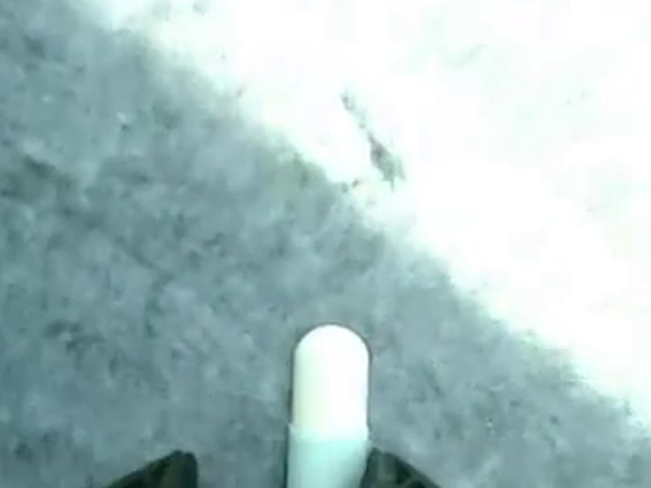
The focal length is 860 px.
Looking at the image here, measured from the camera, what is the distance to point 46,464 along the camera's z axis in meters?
0.133

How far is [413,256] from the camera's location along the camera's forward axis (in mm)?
132

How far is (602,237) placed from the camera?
13.4cm

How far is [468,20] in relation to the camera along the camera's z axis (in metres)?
0.127

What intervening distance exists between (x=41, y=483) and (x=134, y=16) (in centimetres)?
7.4

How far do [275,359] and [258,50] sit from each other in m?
0.046

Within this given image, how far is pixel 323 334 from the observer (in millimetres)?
132

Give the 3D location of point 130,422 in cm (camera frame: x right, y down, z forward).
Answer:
(-3.1, 2.8, 13.3)

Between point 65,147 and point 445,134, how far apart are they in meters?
0.056

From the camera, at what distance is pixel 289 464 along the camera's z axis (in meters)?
0.136

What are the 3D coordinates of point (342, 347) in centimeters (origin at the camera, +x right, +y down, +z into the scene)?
(0.3, 1.6, 13.2)

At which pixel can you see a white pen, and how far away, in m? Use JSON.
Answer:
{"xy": [329, 414], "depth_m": 0.133}

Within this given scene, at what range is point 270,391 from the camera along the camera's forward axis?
13.4 centimetres

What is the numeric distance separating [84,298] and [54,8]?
42 millimetres

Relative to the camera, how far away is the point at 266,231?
13.0 centimetres
